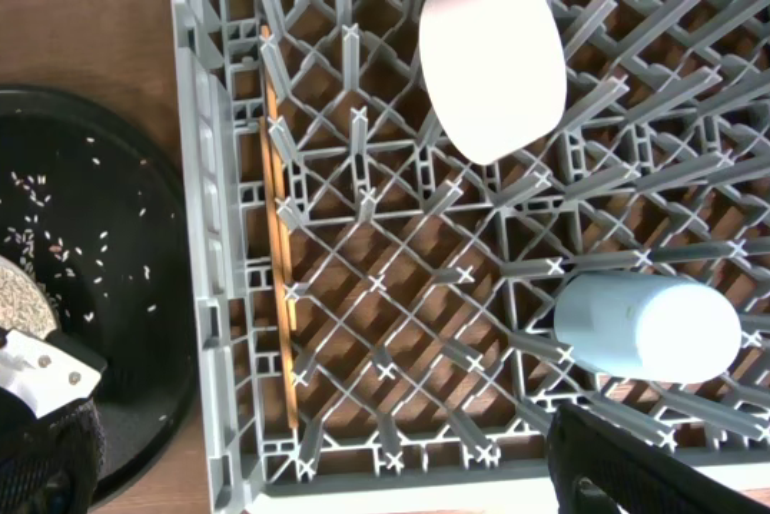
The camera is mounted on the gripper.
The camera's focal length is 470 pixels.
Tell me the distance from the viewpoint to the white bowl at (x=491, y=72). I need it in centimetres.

27.2 cm

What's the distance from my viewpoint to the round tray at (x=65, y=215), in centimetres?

39.4 cm

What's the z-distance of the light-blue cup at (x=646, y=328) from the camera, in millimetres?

261 mm

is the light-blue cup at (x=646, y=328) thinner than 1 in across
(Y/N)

N

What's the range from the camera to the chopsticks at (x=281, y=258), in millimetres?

366 mm

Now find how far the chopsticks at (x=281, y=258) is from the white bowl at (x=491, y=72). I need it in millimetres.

195 mm

